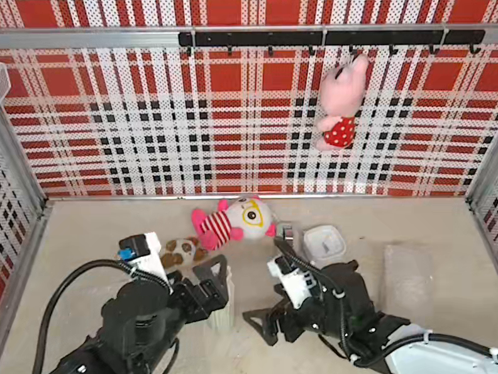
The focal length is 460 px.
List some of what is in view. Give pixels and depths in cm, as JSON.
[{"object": "pink pig plush toy", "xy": [343, 89], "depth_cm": 92.6}]
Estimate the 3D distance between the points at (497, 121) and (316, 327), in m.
0.731
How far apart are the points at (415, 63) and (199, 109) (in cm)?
48.6
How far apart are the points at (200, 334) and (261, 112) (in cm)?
53.3
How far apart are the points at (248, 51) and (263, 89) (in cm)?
9.6
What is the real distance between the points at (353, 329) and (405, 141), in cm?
65.9
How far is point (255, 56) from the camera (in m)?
0.974
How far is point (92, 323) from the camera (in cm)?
51.7
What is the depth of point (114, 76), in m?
1.004
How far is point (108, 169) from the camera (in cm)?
122.0
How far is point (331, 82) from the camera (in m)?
0.932
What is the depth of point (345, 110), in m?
0.953
